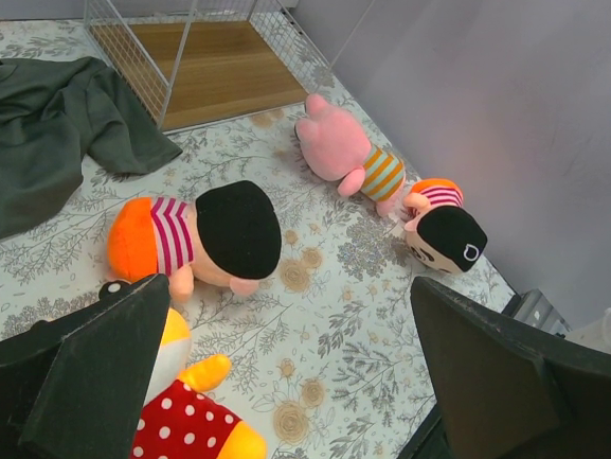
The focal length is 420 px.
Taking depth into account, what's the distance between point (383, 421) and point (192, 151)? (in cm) 41.0
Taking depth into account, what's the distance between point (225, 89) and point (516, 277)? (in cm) 61.2
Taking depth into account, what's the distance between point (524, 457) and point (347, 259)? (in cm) 50.2
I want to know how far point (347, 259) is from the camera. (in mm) 581
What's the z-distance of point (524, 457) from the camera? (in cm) 7.9
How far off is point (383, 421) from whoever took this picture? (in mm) 477
